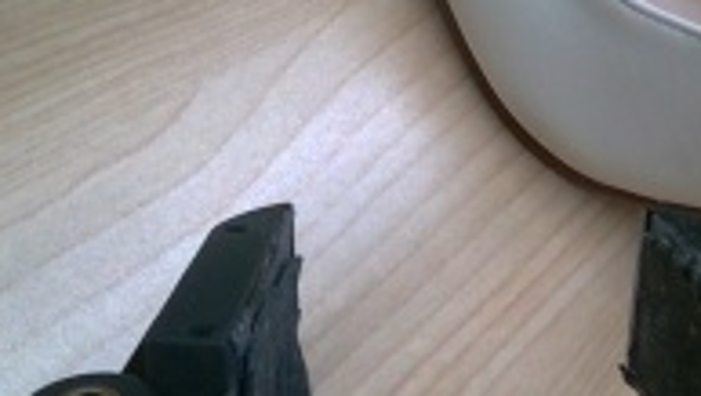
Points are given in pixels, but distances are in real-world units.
Point [143, 292] and point [49, 56]: distance? Reply in plain English.
About 4.9 cm apart.
Between point [361, 208] and point [633, 256], how far is it? Reply in plain English.
approx 6.2 cm
Need depth of point [633, 256] from the camera. Reply in plain English.
16.9 cm from the camera.
So which is further, point [12, 350] or point [121, 139]? Reply in plain English.
I think point [121, 139].
what depth is point [49, 56] at
Reply in plain English.
Its depth is about 15.1 cm.
Let me know the depth of point [368, 81]. Reply in plain English.
That's 16.8 cm.
Looking at this photo, what's the depth of point [361, 208]? Reply in plain English.
Point [361, 208] sits about 15.5 cm away.
I'd like the distance from the camera to point [143, 292]. Reply in plain English.
That's 13.7 cm.
